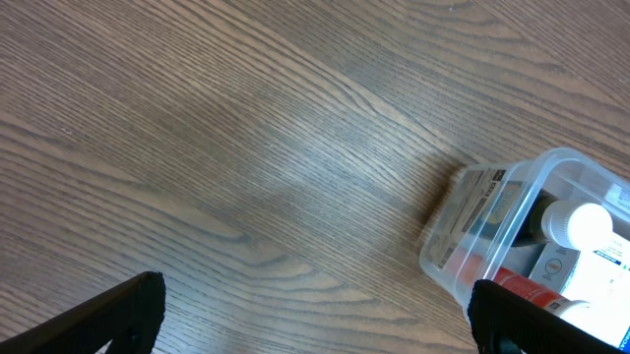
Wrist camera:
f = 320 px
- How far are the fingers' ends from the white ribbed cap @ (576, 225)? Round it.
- About 7 inches
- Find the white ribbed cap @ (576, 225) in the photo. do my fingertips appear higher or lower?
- Lower
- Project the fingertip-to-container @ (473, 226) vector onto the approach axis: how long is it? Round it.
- About 5 inches
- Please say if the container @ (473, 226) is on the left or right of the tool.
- Right
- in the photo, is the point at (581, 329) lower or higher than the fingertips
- Lower
